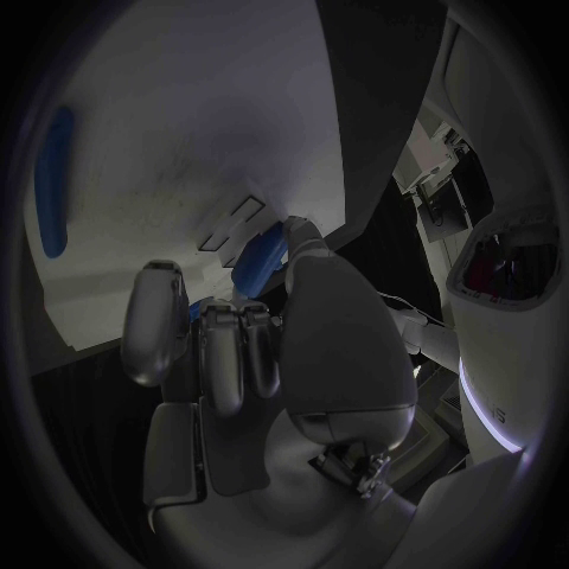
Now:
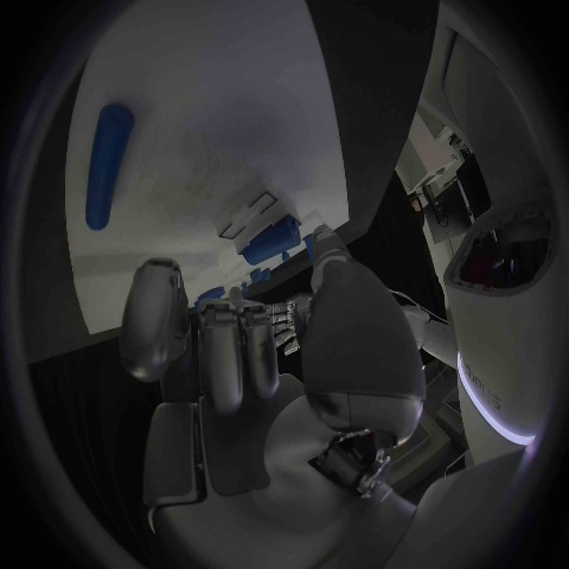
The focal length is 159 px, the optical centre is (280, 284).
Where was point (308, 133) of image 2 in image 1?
[301, 124]
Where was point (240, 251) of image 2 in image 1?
[225, 264]
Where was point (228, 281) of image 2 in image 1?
[217, 291]
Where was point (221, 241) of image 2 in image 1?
[202, 254]
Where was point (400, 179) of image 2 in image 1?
[394, 179]
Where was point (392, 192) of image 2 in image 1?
[388, 193]
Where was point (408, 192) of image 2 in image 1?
[402, 192]
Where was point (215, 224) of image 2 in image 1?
[192, 236]
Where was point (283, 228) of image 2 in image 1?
[274, 236]
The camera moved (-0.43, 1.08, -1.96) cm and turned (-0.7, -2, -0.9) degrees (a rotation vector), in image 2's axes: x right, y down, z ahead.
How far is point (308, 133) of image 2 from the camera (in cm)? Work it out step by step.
Same point in image 1: (301, 124)
Lens distortion: too large to triangulate
Depth by eye ≈ 9.1 cm
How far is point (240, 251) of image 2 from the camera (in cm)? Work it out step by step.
Same point in image 1: (225, 264)
Lens distortion: too large to triangulate
Depth by eye ≈ 16.8 cm
